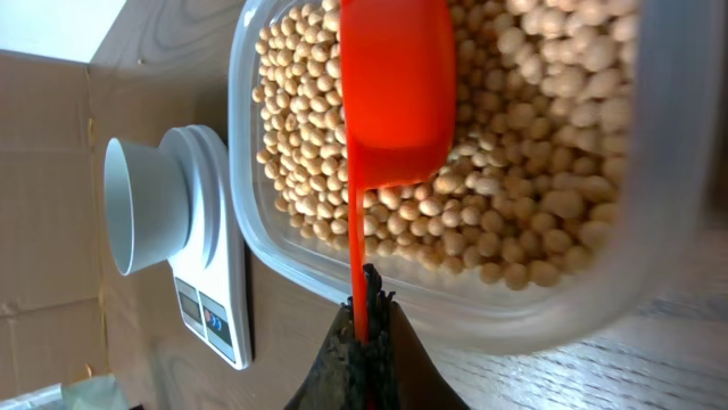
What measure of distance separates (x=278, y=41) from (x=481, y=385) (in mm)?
174

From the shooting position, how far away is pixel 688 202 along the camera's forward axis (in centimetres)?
6.0

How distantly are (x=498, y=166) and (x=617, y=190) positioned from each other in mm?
33

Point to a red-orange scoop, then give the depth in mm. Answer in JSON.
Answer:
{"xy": [398, 80], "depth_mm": 96}

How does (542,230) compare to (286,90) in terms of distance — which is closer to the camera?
(542,230)

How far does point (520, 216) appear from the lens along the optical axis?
3.93 inches

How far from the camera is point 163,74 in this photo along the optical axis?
47.8cm

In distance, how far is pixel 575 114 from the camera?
0.287 feet

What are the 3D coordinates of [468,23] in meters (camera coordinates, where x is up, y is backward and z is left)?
(0.054, -0.110, -0.032)

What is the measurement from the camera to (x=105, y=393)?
3.283 ft

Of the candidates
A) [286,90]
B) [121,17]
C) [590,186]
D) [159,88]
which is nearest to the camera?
[590,186]

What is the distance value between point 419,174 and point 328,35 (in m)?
0.07

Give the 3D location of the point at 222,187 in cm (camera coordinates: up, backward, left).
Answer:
(1.3, -30.8, 11.5)

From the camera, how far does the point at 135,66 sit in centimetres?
58.3

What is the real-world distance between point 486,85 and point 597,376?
0.11m

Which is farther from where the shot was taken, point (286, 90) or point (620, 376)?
point (286, 90)

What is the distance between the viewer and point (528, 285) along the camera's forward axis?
0.303 ft

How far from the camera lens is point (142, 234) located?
0.28 metres
